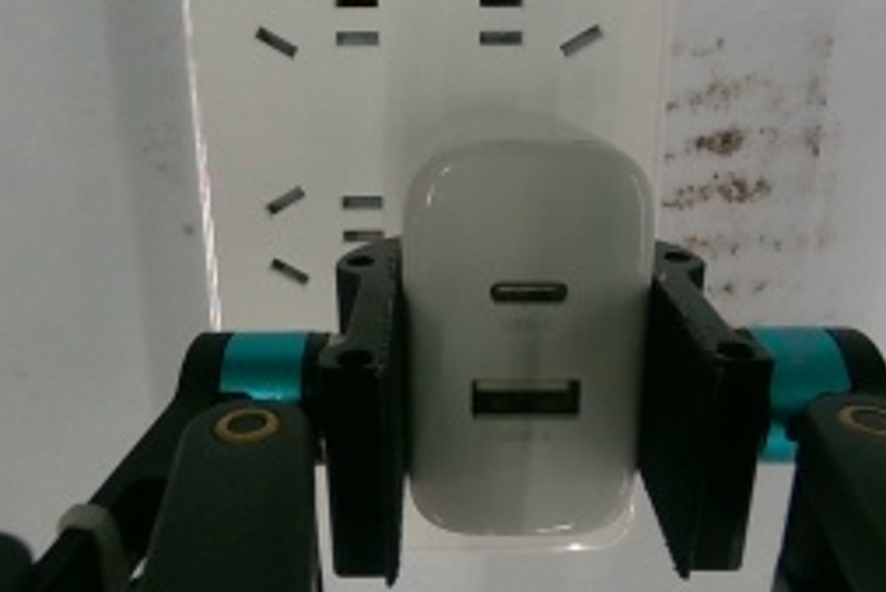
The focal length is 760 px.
Measured across, the white charger comes to 2.9 centimetres.
In this image, the depth of the white charger is roughly 9.1 centimetres.
